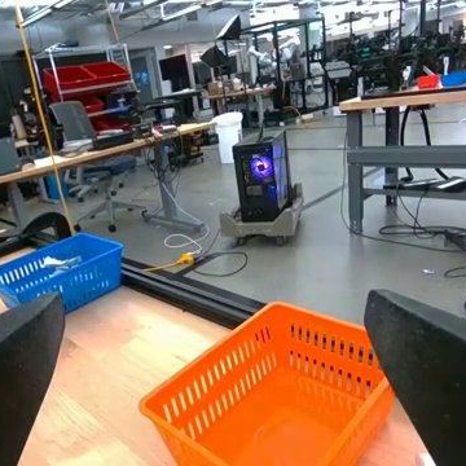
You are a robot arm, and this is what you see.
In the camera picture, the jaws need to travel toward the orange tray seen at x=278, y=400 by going down.
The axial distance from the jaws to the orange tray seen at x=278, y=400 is 16 centimeters.
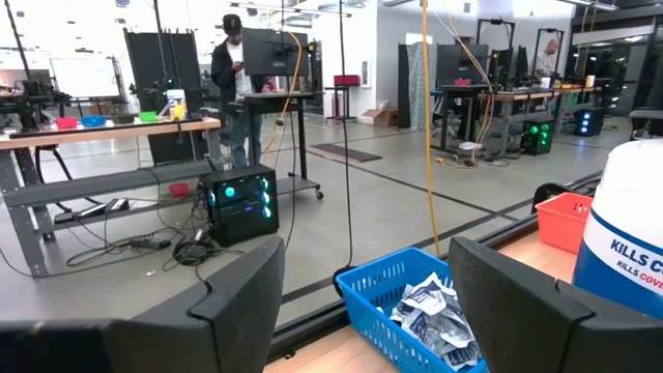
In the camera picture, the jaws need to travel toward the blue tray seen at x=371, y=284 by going down.
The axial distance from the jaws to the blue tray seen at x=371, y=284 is 20 centimeters.
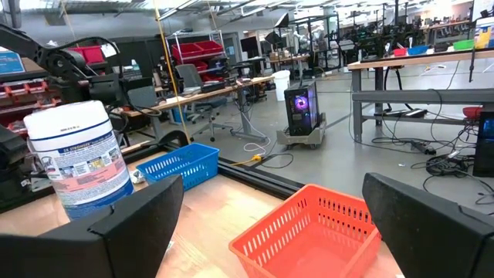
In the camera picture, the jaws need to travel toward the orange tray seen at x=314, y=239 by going down.
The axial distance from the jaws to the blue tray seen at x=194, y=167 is 37 centimeters.
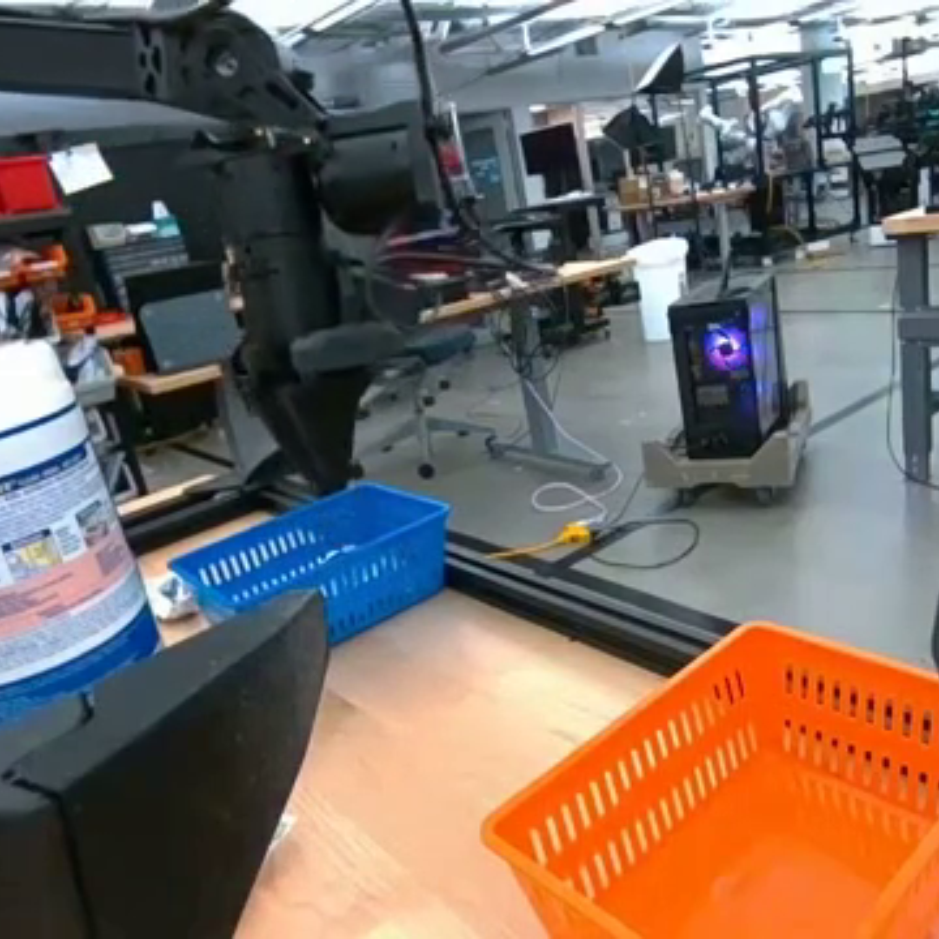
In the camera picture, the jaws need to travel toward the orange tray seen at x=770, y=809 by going down.
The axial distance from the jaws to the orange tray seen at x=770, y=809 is 17 centimeters.
